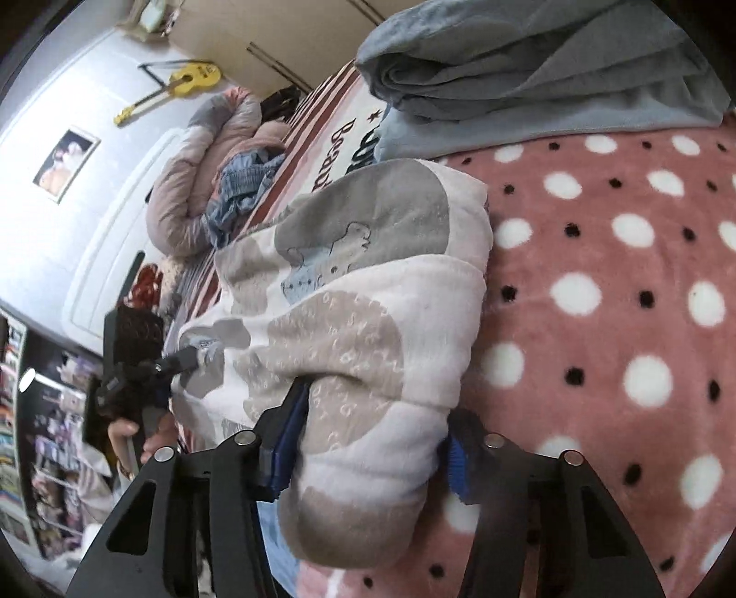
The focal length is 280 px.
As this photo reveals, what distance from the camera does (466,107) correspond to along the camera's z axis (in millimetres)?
130

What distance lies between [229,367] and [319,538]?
0.412 feet

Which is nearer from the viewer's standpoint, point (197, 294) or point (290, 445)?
point (290, 445)

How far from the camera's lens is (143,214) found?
3.919 feet

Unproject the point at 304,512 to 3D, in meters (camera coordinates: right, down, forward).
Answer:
(-0.020, 0.067, 0.077)

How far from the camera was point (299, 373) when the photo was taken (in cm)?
10.4

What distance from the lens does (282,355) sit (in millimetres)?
112

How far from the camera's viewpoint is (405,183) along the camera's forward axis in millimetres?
108

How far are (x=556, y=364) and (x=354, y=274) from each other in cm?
7.8

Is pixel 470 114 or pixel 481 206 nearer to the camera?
pixel 481 206

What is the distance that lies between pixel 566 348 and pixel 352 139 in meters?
0.349

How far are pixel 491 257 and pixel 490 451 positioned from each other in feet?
0.267

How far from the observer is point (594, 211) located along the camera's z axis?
8.4cm

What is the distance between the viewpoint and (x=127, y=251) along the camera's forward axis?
1130 mm

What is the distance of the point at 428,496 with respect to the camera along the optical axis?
94mm

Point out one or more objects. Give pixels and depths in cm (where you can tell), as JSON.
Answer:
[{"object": "pants", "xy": [368, 299], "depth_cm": 9.2}, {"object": "folded grey-blue garment", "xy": [529, 78]}, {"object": "rolled pink duvet", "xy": [198, 175], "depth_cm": 70.9}]

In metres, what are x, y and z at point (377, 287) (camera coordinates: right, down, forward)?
(0.004, -0.008, 0.092)

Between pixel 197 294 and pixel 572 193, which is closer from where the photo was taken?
pixel 572 193
